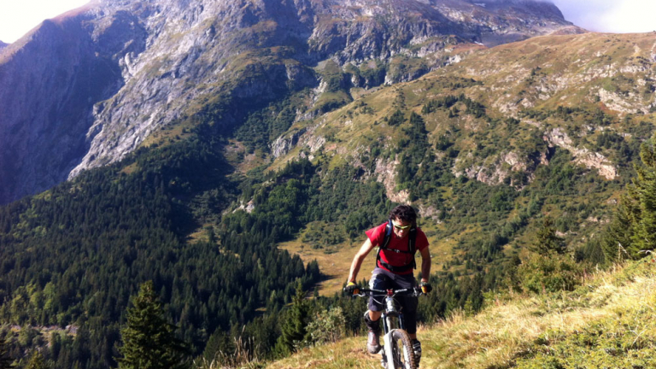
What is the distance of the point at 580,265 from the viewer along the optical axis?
56.9ft

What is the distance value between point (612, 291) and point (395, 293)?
238 inches

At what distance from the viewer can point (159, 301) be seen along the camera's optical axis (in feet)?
90.8

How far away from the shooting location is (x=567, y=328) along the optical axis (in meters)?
6.89

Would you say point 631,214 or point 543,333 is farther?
point 631,214

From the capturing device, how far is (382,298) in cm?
794

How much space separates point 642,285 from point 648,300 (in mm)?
1768

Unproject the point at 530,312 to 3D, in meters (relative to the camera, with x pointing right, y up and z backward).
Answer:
(5.90, -3.71, -9.55)

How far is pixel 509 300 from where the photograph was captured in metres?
13.6

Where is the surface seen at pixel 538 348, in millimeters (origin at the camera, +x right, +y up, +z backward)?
(4185, -3251, -6527)

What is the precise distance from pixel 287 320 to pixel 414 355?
35.5 meters

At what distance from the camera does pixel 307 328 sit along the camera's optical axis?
3406 cm

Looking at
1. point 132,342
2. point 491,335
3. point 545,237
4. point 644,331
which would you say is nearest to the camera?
point 644,331

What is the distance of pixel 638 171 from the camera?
111 ft

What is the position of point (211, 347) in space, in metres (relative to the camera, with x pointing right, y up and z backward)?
(-25.05, -34.96, -70.56)

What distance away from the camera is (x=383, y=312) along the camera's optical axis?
7.88m

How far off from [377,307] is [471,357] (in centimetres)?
242

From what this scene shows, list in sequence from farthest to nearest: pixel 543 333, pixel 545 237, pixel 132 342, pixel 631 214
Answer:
1. pixel 545 237
2. pixel 631 214
3. pixel 132 342
4. pixel 543 333

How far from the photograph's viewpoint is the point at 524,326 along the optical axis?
7930mm

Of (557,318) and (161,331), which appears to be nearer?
(557,318)

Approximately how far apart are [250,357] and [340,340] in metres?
3.68

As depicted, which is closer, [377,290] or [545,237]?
[377,290]

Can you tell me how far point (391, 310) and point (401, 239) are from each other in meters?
1.65
